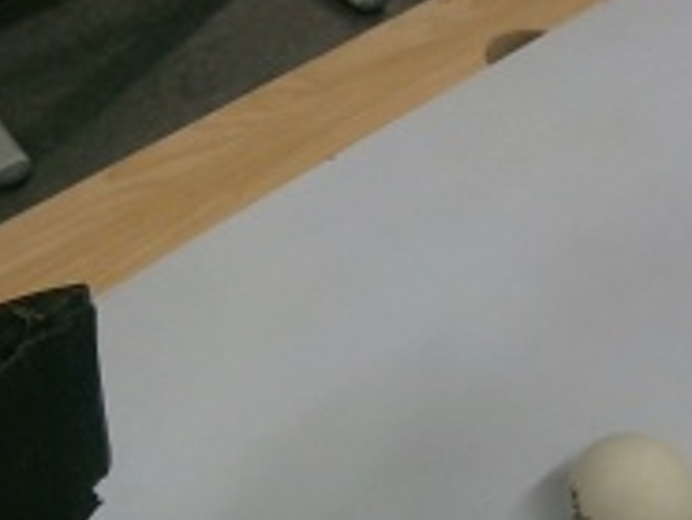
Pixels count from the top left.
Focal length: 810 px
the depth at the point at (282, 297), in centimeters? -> 34.1 centimeters
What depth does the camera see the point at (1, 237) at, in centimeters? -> 41.5 centimeters
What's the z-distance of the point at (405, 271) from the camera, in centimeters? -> 34.2 centimeters
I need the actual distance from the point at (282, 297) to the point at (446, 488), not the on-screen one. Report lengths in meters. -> 0.110 meters
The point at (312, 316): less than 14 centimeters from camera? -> No
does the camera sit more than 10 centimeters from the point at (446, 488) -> Yes
